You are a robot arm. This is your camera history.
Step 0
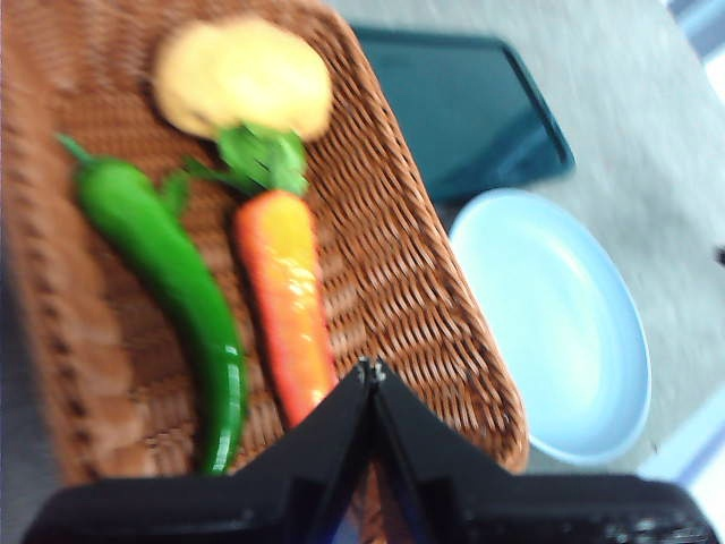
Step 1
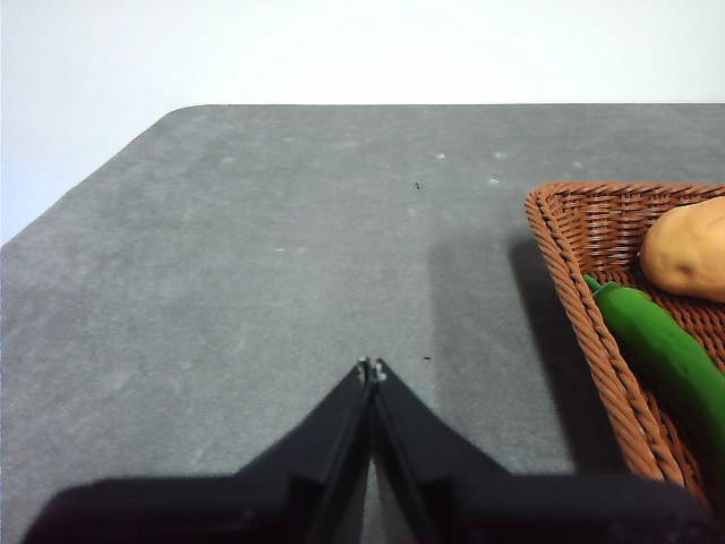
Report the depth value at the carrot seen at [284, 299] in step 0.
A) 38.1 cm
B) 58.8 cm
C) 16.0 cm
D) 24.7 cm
D)
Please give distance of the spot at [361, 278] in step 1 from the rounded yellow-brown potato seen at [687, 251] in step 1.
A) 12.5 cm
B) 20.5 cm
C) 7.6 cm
B)
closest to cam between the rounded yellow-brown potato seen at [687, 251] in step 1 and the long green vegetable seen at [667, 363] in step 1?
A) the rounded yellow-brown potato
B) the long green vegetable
B)
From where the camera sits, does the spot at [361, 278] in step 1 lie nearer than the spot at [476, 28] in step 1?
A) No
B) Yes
B)
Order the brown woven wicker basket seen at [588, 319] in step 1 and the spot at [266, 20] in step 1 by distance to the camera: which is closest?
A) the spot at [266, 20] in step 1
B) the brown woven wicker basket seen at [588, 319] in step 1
B)
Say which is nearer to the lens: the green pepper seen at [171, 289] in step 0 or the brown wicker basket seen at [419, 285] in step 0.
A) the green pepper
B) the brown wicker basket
A)
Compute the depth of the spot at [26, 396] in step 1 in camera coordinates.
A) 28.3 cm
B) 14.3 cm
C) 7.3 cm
A)
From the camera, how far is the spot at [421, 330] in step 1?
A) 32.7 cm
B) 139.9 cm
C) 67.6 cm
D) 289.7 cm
A)
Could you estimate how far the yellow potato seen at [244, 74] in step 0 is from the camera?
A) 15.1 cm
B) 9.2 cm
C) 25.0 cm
C)
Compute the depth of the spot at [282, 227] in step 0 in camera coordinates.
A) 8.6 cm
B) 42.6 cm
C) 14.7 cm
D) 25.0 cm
D)
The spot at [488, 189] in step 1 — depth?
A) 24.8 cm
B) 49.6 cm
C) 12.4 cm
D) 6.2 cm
B)
